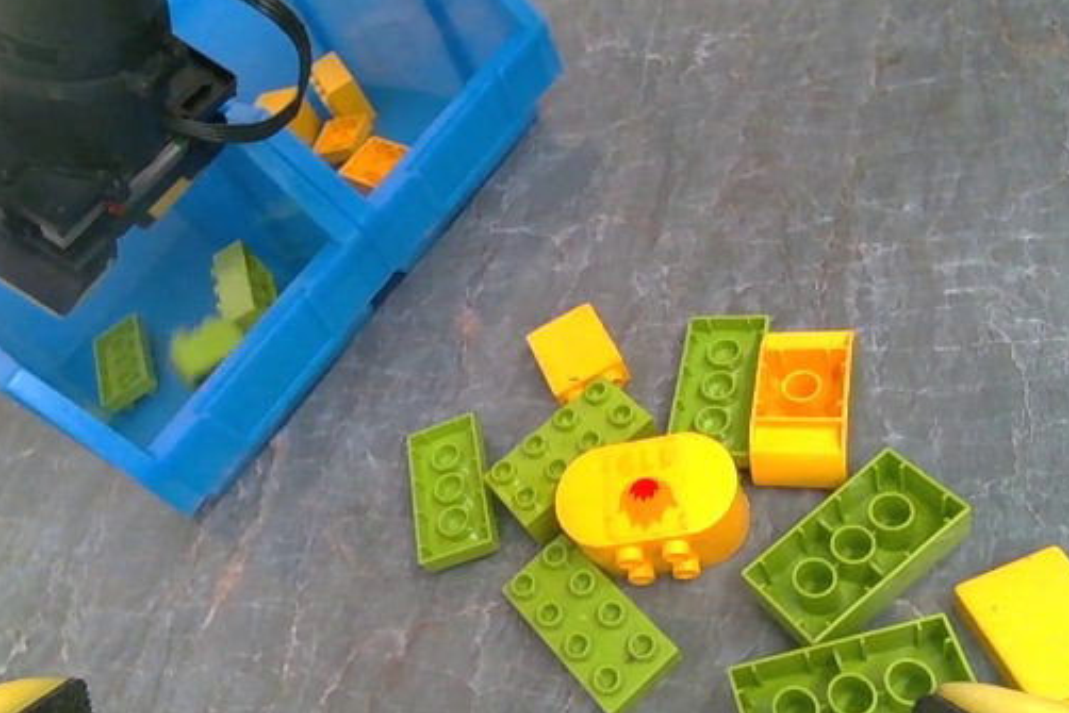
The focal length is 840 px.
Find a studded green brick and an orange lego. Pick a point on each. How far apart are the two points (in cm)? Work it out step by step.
Studded green brick: at (569, 601), depth ≈ 29.9 cm
Orange lego: at (801, 409), depth ≈ 29.3 cm
Difference across the image ≈ 10.6 cm
Depth difference = 29.9 - 29.3 = 0.6 cm
Distance = √(difference across the image² + depth difference²) = √(10.6² + 0.6²) = 10.6 cm
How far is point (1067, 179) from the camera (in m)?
0.322
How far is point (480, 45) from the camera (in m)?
0.463
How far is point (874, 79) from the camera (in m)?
0.392
